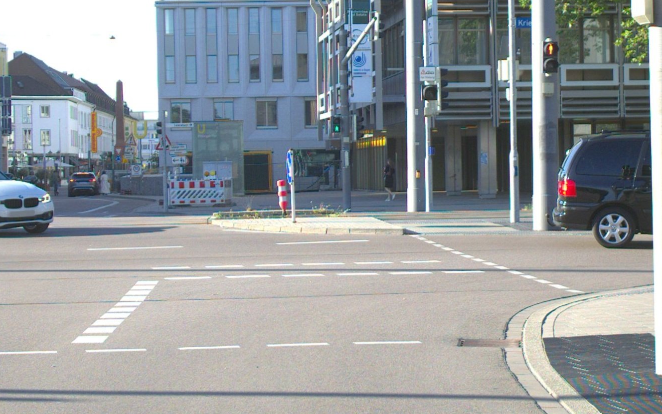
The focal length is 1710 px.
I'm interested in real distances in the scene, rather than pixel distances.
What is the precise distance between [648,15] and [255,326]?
54.8 metres

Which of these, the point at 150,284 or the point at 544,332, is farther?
the point at 150,284

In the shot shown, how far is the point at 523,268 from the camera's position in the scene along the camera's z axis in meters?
22.0

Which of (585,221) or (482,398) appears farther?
(585,221)

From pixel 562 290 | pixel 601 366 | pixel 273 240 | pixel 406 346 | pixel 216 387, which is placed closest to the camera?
pixel 216 387

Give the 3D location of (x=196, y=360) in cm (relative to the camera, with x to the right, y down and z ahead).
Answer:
(-99, 112, 1255)

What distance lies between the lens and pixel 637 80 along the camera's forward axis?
6620 centimetres

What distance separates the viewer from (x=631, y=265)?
22.7 metres

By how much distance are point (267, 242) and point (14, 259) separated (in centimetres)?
448

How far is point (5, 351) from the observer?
13.1m

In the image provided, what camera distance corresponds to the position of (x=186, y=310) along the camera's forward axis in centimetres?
1651

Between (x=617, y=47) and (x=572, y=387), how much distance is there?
189 ft

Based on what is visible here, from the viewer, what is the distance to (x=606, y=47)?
70.3 m

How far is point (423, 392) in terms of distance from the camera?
35.9ft

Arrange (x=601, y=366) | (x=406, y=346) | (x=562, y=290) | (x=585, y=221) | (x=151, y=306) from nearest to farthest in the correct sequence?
(x=601, y=366) < (x=406, y=346) < (x=151, y=306) < (x=562, y=290) < (x=585, y=221)

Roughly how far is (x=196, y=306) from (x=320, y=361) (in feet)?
16.1

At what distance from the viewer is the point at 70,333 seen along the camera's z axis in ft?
47.9

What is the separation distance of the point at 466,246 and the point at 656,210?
2.89 meters

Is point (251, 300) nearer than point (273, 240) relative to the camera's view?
Yes

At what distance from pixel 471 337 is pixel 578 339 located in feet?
2.85

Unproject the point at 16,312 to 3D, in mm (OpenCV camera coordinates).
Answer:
(-3021, 1011, 16406)

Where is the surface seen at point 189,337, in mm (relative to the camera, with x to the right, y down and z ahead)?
(-1160, 1068, 14033)

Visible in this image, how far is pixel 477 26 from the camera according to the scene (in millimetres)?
72182
